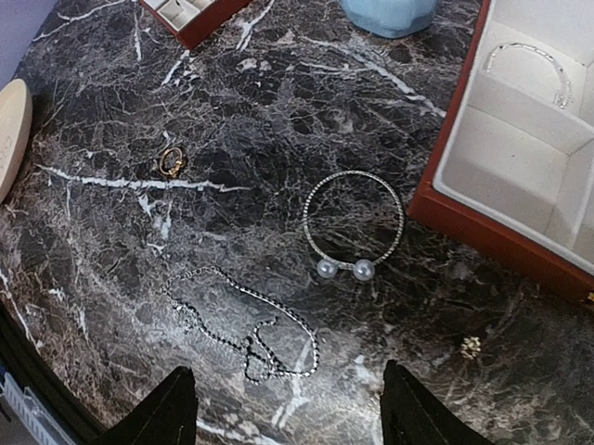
Compare the depth of the spot at pixel 58,146 and the spot at pixel 370,311; which is closer to the camera?
Answer: The spot at pixel 370,311.
What depth would a depth sensor at the camera report for the spot at pixel 305,68?
Answer: About 204 millimetres.
Let me check the distance from the spot at pixel 58,146 to the spot at pixel 196,241.
Answer: About 220 millimetres.
